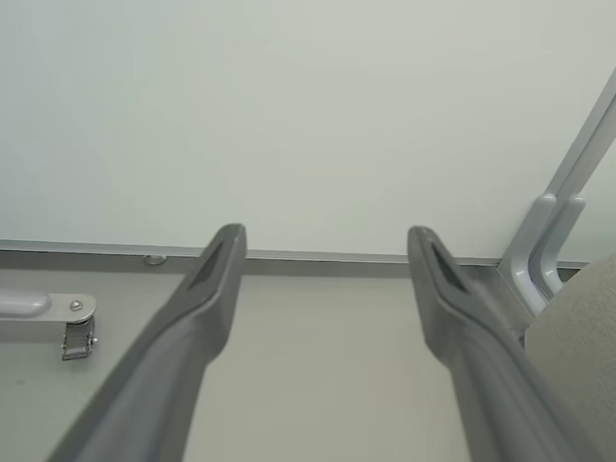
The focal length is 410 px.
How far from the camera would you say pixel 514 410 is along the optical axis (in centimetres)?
6.4

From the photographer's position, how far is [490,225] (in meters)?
0.734

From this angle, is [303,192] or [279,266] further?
[279,266]

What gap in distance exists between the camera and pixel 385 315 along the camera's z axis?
740 millimetres

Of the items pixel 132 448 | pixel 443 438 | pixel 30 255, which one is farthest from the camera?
pixel 30 255

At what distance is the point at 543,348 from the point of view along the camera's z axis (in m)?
0.525

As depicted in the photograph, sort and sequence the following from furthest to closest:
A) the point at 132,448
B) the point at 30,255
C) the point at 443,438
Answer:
the point at 30,255 → the point at 443,438 → the point at 132,448

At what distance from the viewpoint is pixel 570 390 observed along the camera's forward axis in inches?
18.50

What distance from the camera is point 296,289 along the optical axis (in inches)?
29.81

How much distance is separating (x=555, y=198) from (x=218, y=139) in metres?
0.584

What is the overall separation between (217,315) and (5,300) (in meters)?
0.575

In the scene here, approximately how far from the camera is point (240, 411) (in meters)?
0.549

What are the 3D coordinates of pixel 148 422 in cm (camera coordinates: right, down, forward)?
(-2.6, 3.1, 6.3)

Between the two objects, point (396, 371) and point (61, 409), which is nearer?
point (61, 409)

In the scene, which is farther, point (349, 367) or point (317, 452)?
point (349, 367)

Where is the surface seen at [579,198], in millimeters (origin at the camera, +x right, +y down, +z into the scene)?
(496, -61, 718)

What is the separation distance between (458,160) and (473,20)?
0.671ft

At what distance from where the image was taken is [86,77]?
1.634ft

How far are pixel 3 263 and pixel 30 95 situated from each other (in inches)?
13.33

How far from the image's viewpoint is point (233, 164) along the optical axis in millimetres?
594

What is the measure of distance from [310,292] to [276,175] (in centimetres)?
25.2

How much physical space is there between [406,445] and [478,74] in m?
0.531

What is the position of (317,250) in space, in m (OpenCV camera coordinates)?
(0.017, 0.034, 0.713)
